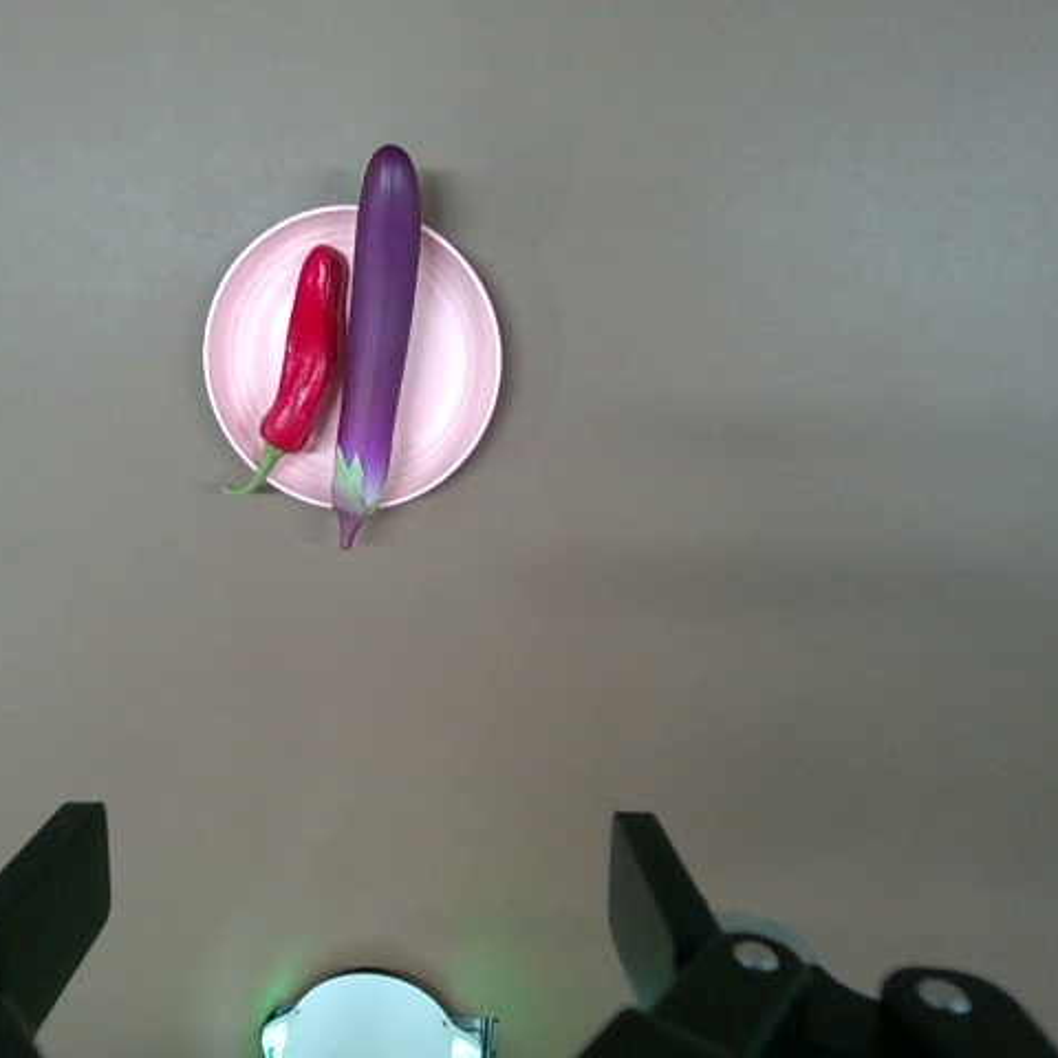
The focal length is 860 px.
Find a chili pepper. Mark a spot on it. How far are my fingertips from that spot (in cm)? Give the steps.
Where the fingertips would meet: pixel (361, 861), depth ≈ 16.4 cm
Chili pepper: pixel (316, 314), depth ≈ 54.1 cm
Forward = object depth - fingertip depth = 54.1 - 16.4 = 37.7 cm
Right of the fingertips ≈ -5.2 cm
Down from the fingertips ≈ -20.5 cm
Total distance = sqrt(forward^2 + right^2 + down^2) = sqrt(37.7^2 + (-5.2)^2 + (-20.5)^2) = 43.2 cm
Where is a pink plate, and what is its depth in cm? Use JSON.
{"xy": [455, 351], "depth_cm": 57.3}
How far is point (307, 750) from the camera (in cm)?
66.9
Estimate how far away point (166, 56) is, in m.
0.55
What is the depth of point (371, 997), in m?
0.70
